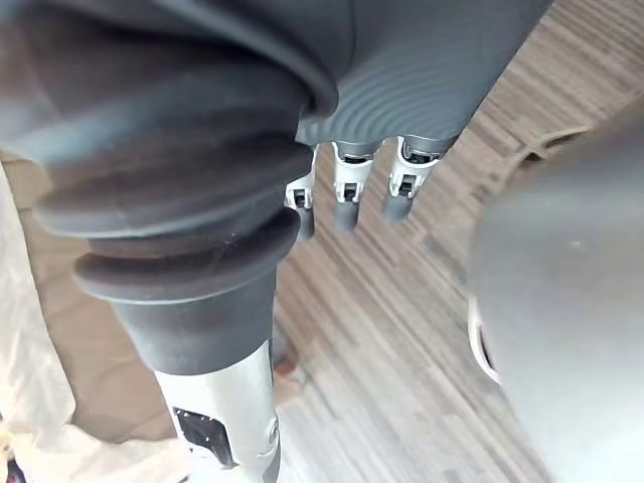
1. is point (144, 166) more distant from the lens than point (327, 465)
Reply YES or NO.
NO.
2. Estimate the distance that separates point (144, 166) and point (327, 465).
About 111.1 centimetres.
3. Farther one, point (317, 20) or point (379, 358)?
Point (379, 358).
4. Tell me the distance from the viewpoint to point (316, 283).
About 88.3 centimetres.
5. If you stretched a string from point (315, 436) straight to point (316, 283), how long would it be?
About 48.5 centimetres.
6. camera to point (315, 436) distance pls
About 94.4 centimetres.
